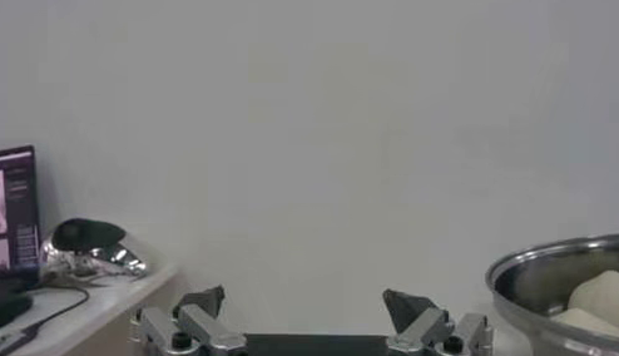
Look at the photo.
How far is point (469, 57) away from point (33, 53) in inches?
31.9 inches

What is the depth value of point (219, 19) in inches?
29.5 inches

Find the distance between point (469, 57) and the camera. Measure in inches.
27.8 inches

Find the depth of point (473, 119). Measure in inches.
27.7 inches

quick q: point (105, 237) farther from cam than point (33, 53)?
No

